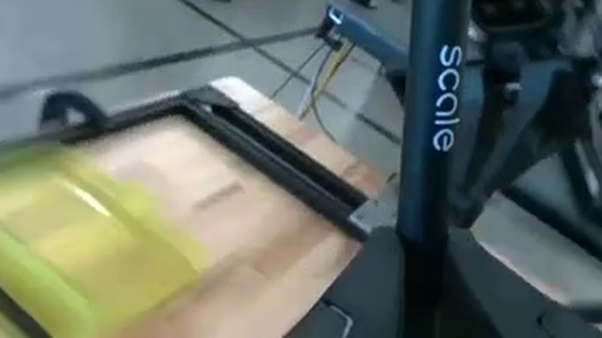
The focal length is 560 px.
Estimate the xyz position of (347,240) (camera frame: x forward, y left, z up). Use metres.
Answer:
(0.705, -0.060, -0.090)

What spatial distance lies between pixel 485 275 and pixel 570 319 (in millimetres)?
16

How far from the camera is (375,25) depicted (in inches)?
39.26

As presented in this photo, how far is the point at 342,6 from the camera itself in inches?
40.59

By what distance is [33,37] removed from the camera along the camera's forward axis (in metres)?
2.400

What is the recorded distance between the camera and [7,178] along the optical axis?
578mm

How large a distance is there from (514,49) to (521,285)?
11.32 inches

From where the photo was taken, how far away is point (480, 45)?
33.7 centimetres

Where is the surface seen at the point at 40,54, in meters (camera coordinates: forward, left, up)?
(2.318, 1.015, 0.454)

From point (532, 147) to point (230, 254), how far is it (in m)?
0.382

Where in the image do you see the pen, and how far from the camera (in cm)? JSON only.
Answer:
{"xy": [426, 116], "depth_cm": 9.4}

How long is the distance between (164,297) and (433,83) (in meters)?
0.479

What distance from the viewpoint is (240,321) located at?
0.539m

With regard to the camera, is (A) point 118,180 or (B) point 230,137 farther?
(B) point 230,137

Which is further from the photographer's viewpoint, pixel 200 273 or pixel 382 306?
pixel 200 273

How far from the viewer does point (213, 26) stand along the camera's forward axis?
320.6 cm

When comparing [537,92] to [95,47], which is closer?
[537,92]

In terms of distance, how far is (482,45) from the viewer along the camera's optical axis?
337 mm
